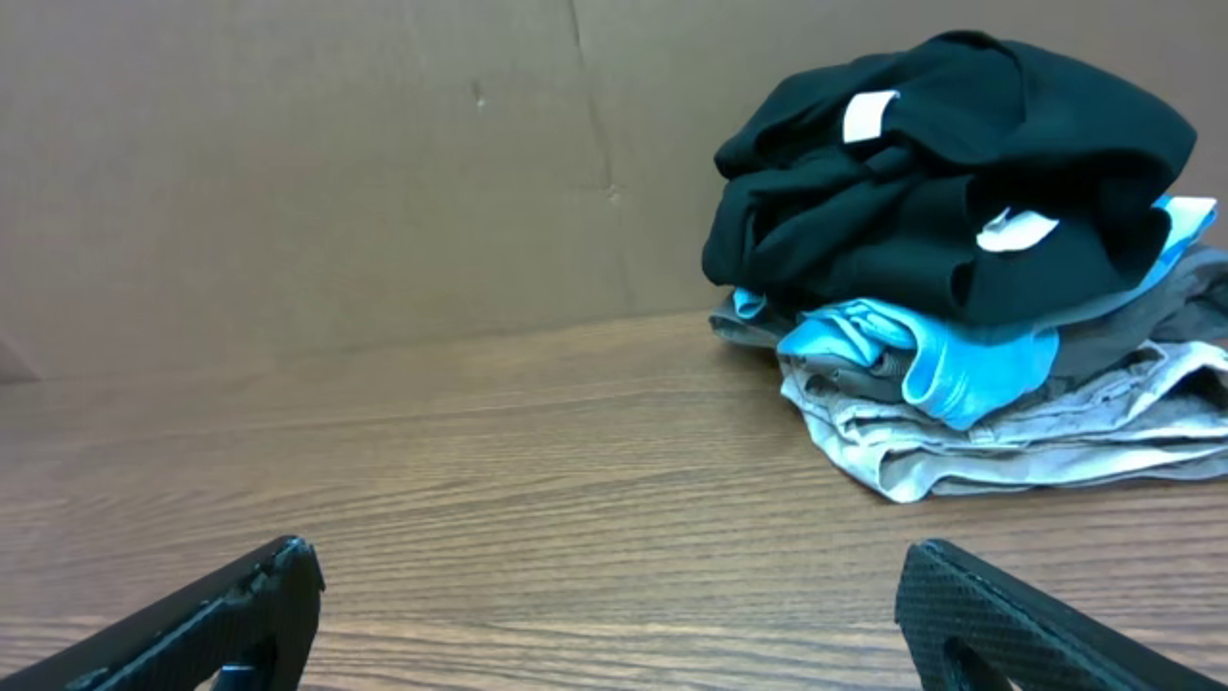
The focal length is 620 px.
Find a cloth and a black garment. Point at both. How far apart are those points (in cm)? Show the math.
Cloth: pixel (1136, 425), depth ≈ 32.1 cm
Black garment: pixel (1021, 131), depth ≈ 31.6 cm
Offset across the image ≈ 16.4 cm
Depth offset = 32.1 − 31.6 = 0.5 cm
Total distance = √(offset across the image² + depth offset²) = √(16.4² + 0.5²) = 16.4 cm
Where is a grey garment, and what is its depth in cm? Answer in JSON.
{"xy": [1179, 313], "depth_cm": 34.8}
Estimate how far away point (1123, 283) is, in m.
0.299
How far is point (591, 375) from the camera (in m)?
0.552
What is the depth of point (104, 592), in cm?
40.5
